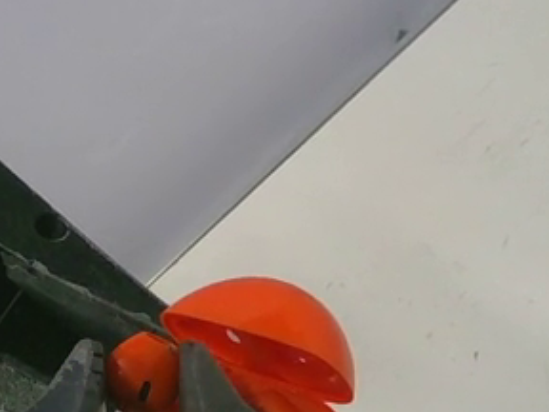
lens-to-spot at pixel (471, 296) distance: 517mm.
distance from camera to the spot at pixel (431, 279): 542mm.
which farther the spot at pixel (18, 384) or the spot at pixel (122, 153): The spot at pixel (122, 153).
